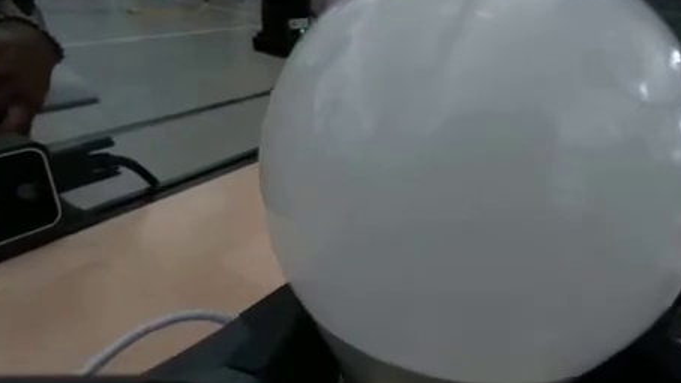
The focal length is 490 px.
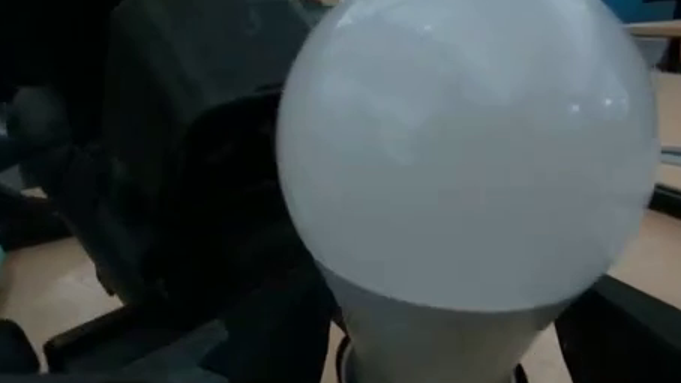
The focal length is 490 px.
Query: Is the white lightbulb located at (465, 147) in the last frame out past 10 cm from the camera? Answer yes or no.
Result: no
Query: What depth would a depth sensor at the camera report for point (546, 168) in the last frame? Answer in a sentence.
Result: It's about 5.6 cm away.
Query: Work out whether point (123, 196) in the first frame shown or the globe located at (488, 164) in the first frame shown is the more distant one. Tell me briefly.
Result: Point (123, 196) in the first frame shown.
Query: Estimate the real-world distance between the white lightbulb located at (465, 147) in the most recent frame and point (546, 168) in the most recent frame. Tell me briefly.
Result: About 1.0 cm.
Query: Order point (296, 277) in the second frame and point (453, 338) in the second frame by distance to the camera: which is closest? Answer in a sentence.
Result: Point (453, 338) in the second frame is the nearer one.
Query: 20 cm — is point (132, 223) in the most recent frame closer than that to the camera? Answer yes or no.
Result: yes
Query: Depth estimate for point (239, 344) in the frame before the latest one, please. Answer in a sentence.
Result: The depth is 6.9 cm.
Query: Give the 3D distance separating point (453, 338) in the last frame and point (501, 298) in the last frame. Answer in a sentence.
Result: It comes to 1.0 cm.
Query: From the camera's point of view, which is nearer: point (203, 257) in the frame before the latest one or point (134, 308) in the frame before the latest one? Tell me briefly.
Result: point (134, 308) in the frame before the latest one
